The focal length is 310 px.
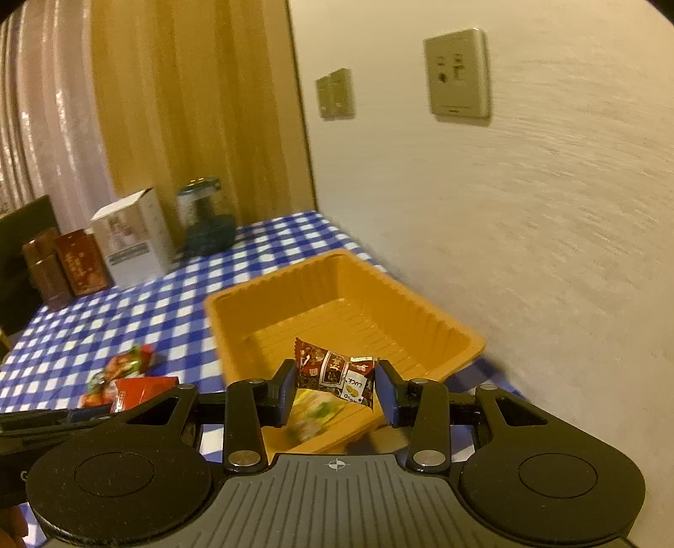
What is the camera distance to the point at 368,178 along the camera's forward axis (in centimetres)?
49.2

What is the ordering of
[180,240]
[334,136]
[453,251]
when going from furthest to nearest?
[180,240], [334,136], [453,251]

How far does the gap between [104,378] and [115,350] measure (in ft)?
0.335

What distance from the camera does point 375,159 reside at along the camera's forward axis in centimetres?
44.9

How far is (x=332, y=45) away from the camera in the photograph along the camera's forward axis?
43.2 cm

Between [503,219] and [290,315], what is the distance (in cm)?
30.0

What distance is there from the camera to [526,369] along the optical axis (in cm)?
26.2

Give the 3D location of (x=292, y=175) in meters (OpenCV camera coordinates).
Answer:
(-0.109, -0.298, 0.771)

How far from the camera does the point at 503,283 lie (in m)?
0.273

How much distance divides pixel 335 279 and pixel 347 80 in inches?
12.83

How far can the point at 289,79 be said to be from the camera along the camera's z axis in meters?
0.642

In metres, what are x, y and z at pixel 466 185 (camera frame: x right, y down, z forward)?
(0.130, -0.105, 0.282)

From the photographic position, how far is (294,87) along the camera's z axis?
25.81 inches

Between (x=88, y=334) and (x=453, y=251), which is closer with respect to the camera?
(x=453, y=251)

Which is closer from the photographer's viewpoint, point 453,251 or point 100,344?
point 453,251

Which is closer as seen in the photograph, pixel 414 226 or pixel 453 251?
pixel 453 251

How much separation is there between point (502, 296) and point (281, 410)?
262 mm

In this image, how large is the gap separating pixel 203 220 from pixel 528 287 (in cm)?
62.8

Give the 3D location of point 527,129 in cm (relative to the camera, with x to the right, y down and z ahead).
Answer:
(14.8, -12.5, 18.7)

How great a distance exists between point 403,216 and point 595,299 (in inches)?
11.42

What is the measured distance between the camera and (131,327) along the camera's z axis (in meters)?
0.475

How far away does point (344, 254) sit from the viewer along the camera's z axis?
0.439m

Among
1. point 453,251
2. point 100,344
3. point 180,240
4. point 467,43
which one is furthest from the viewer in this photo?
point 180,240
